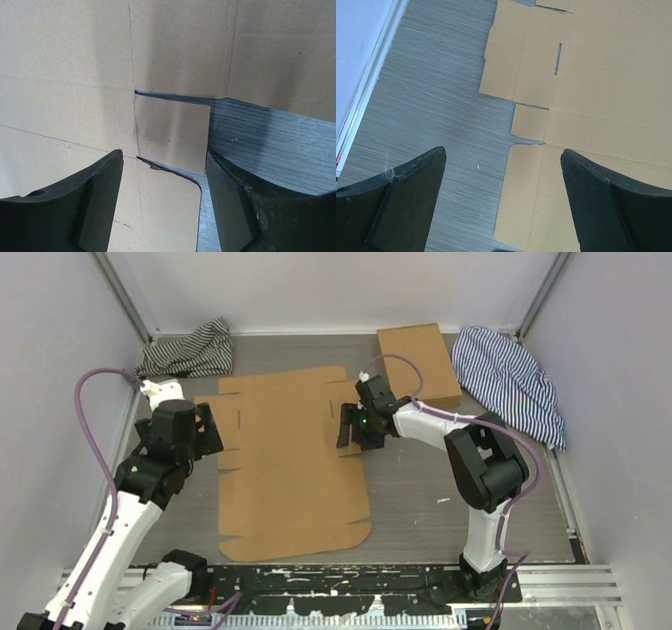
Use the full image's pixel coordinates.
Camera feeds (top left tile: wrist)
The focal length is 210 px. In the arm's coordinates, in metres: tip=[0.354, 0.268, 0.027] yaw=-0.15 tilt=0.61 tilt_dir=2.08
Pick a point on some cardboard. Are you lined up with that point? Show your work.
Cardboard: pixel (68, 68)
Where the gripper would land, going straight down: (169, 144)
Error right in the image ≈ -0.089 m
Error up in the image ≈ 0.054 m
Image right, in the arm's axes = (cos(yaw), sin(yaw)) = (cos(-0.15), sin(-0.15)) = (0.989, -0.149)
Image up, in the arm's axes = (-sin(yaw), cos(yaw)) = (0.149, 0.989)
Move = error right × image right + error up × image up = -0.089 × (0.989, -0.149) + 0.054 × (0.149, 0.989) = (-0.080, 0.067) m
Target = tip + move = (0.354, 0.268) + (-0.080, 0.067) = (0.274, 0.335) m
Length of the move = √((-0.080)² + 0.067²) = 0.104 m
Lined up (within 0.02 m)? 0.104 ≥ 0.02, so no
